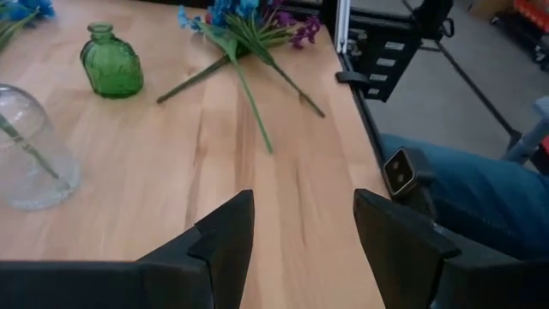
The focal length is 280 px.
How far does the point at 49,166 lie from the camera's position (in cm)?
24.2

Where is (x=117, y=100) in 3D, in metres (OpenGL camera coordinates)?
(-0.209, 0.074, -0.361)

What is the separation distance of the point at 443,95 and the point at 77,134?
236.4 centimetres

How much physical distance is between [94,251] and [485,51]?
355.8 centimetres

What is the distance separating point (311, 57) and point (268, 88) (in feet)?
0.44

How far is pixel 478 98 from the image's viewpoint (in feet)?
7.05

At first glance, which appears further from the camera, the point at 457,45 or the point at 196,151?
the point at 457,45

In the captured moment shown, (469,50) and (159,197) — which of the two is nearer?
(159,197)

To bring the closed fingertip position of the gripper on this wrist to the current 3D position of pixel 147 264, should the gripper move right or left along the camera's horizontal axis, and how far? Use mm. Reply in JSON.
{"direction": "left", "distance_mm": 28}

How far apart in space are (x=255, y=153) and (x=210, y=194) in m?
0.08

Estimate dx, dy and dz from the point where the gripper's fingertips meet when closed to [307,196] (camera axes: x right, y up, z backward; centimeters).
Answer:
(2.5, -2.6, -20.5)

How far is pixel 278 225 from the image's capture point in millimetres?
286

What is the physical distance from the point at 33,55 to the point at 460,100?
2.44m

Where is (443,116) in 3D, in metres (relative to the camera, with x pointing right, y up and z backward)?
(1.161, 0.285, -1.915)

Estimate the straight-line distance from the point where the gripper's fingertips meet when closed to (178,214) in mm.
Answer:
201

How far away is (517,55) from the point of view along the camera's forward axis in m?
2.81

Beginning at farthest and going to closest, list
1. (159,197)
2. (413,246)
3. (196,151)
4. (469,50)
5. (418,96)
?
(469,50) > (418,96) > (196,151) > (159,197) > (413,246)

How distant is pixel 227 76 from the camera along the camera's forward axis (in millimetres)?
431

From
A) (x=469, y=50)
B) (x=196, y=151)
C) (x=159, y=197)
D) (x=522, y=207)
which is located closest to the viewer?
(x=159, y=197)

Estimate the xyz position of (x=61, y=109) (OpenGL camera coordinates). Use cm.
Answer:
(-26.4, 5.9, -33.6)

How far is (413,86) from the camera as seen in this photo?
210.1 cm

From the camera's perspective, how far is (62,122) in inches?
12.75

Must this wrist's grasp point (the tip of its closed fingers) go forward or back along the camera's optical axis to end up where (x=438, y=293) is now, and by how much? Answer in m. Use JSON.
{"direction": "back", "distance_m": 0.052}

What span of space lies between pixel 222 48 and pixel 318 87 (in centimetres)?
18.1

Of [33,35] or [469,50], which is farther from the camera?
[469,50]

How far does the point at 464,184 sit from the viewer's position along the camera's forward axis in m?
0.57

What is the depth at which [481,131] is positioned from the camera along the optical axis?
73.58 inches
